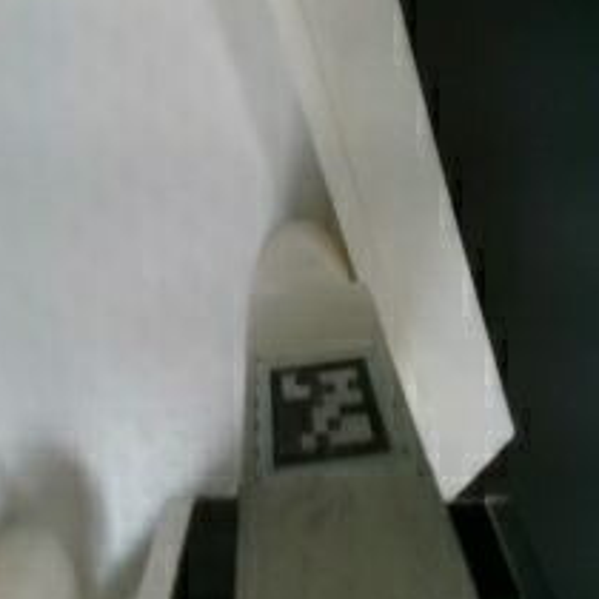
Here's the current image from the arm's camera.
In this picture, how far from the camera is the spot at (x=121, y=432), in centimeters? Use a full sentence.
The distance between the lens and the spot at (x=121, y=432) is 15.4 cm.
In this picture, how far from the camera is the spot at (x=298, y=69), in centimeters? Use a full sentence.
The distance between the lens and the spot at (x=298, y=69) is 10.9 cm.
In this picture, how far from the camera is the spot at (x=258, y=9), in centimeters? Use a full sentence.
The distance between the lens and the spot at (x=258, y=9) is 13.0 cm.
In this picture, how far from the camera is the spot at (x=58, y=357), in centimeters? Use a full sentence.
The distance between the lens and the spot at (x=58, y=357) is 14.8 cm.
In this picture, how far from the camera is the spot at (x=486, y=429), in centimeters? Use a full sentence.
The distance between the lens and the spot at (x=486, y=429) is 13.1 cm.
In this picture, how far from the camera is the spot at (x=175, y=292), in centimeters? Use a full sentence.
The distance between the lens and the spot at (x=175, y=292) is 14.5 cm.
